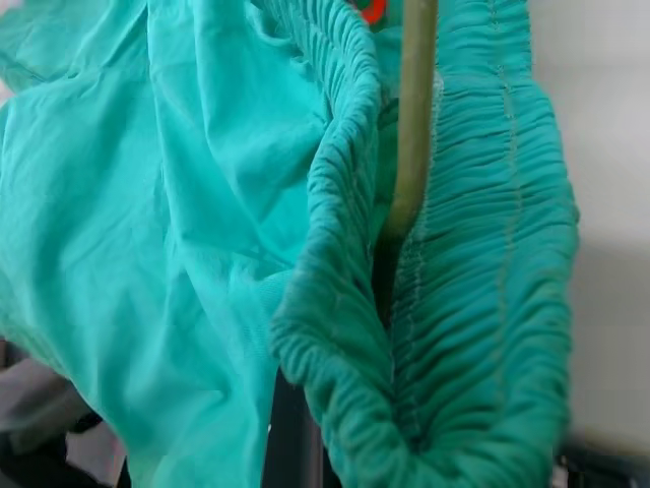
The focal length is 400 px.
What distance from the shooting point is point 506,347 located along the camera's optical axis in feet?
0.27

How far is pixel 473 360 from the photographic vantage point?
0.08 metres

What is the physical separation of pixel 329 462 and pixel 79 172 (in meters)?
0.15

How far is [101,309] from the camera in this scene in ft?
0.45

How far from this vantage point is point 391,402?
0.243ft

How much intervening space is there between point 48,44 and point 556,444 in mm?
275

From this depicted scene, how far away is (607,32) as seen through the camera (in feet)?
0.45

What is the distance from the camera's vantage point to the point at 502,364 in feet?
0.26

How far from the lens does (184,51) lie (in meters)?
0.15

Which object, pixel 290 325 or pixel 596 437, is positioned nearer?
pixel 290 325

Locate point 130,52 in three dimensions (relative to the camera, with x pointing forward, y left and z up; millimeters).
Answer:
(184, 89, 90)

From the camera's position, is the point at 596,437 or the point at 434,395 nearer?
the point at 434,395

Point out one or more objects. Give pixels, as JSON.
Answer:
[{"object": "waistband", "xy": [447, 337]}]

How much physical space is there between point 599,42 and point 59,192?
20.6 cm

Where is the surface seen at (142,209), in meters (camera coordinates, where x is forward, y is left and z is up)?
(0.146, 0.066, 0.013)

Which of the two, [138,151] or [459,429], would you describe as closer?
[459,429]

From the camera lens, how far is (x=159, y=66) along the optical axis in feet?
0.51

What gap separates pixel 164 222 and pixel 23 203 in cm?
6.7
